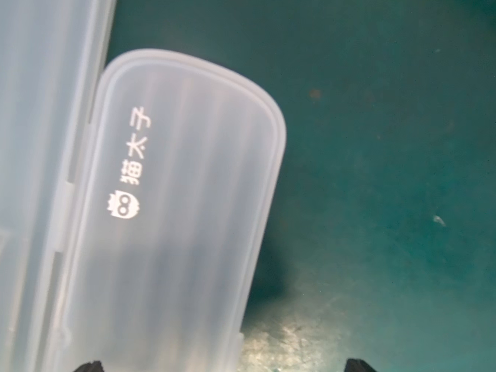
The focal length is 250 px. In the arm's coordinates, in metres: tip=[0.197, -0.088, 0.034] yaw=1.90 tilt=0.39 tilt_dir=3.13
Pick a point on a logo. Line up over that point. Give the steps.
Logo: at (128, 205)
Going straight down, the gripper lands at: (220, 331)
Gap right in the picture ≈ -0.036 m
Gap up in the picture ≈ 0.055 m
Picture right, in the arm's axes = (cos(yaw), sin(yaw)) = (cos(1.90), sin(1.90)) = (-0.323, 0.946)
Picture up, in the arm's axes = (-sin(yaw), cos(yaw)) = (-0.946, -0.323)
Move = gap right × picture right + gap up × picture up = -0.036 × (-0.323, 0.946) + 0.055 × (-0.946, -0.323) = (-0.040, -0.052) m
New position = tip + move = (0.197, -0.088) + (-0.040, -0.052) = (0.157, -0.140) m
Distance to move = √((-0.040)² + (-0.052)²) = 0.066 m
Lined up already (within 0.02 m)? 0.066 ≥ 0.02, so no
